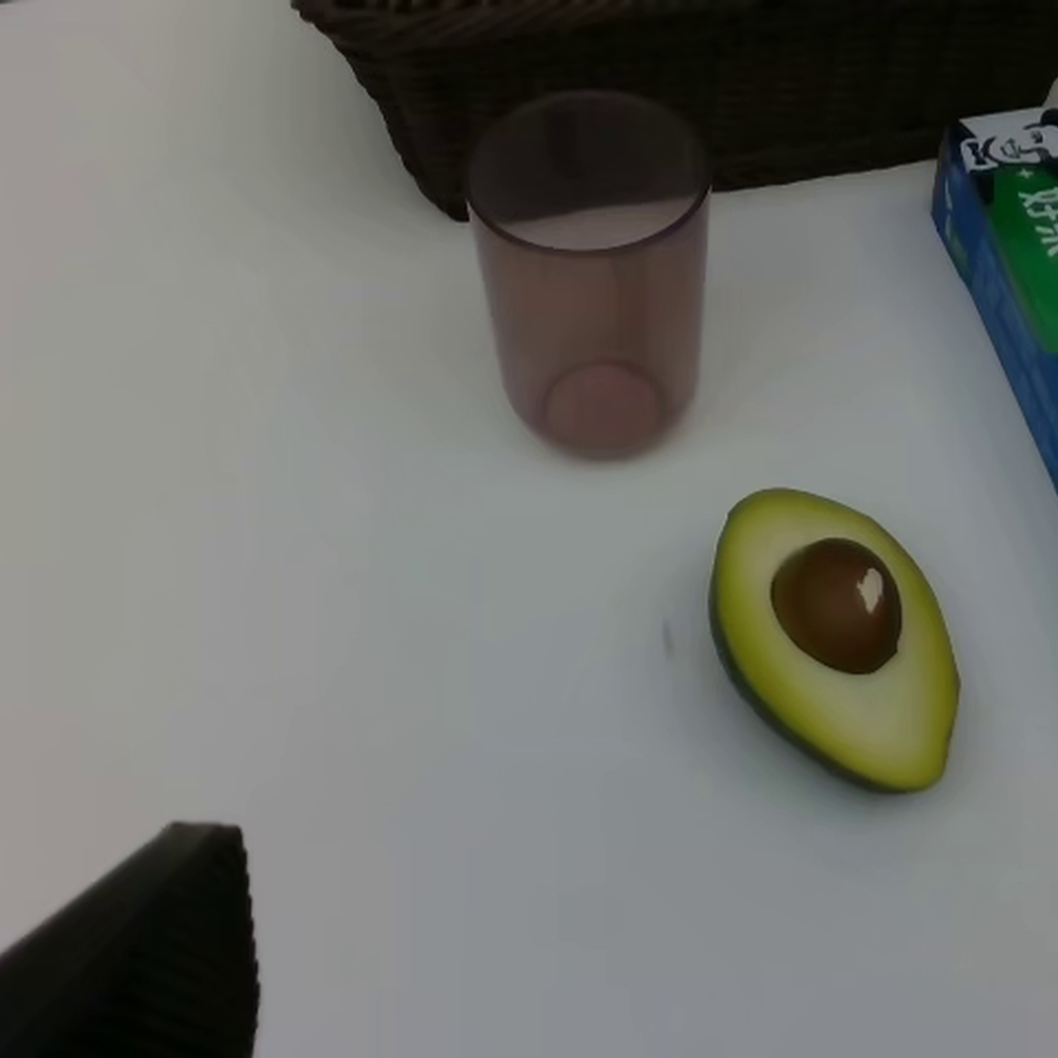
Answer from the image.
Question: Suppose the picture is mirrored top-to-bottom. Is the avocado then to the left or right of the mauve cup?
Answer: right

Question: For a vector drawn from the mauve cup to the avocado in image coordinates, does its horizontal component point right or left?
Answer: right

Question: Cropping away the lower part of the picture bit by bit, which of the avocado or the mauve cup is the last to remain?
Answer: the mauve cup

